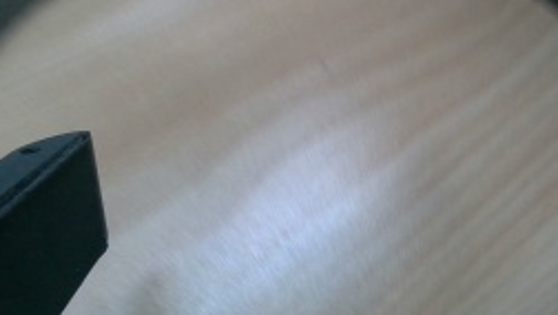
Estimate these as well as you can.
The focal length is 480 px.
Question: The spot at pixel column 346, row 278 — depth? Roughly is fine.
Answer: Around 127 millimeters

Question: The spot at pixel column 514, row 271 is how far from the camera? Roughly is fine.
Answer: Around 131 millimeters

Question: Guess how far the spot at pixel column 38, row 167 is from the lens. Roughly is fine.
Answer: Around 72 millimeters

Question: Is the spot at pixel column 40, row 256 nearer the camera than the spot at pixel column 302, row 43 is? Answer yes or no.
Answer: Yes

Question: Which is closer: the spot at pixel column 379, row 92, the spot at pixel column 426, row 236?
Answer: The spot at pixel column 426, row 236

